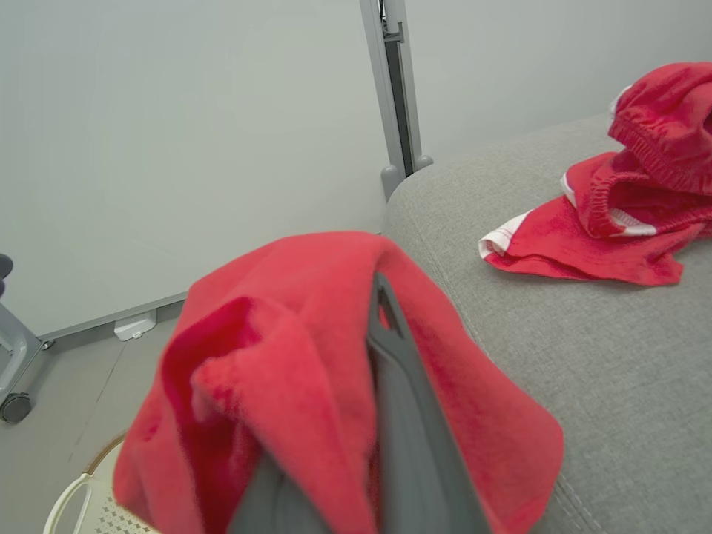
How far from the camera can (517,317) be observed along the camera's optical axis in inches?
10.00

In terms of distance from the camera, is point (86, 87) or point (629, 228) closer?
point (629, 228)

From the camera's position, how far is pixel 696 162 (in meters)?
0.200

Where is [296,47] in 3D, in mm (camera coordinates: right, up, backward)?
(-105, 384, -625)

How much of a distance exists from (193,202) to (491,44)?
0.665m

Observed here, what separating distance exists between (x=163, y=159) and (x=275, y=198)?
0.221m

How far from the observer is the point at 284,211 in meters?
0.799

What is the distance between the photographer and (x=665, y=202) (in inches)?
9.34

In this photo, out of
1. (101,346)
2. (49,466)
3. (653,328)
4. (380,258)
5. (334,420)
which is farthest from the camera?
(101,346)

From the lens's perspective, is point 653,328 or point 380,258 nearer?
point 380,258

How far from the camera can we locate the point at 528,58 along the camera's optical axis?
2.273ft

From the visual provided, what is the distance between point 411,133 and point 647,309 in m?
0.617

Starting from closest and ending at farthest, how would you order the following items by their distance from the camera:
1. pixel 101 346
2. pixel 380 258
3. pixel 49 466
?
pixel 380 258 → pixel 49 466 → pixel 101 346

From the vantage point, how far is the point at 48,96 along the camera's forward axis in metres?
0.598

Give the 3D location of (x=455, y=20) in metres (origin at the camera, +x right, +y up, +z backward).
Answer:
(0.178, 0.445, -0.636)

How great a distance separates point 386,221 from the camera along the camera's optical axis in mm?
495

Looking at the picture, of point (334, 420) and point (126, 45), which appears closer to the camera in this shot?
point (334, 420)

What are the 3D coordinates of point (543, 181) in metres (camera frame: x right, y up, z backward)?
(0.189, 0.087, -0.359)

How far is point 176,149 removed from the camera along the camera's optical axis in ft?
2.251

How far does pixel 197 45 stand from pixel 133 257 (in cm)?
46.0

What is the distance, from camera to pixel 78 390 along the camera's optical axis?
0.801 m

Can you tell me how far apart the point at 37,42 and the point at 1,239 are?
403 mm

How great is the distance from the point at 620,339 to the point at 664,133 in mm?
127
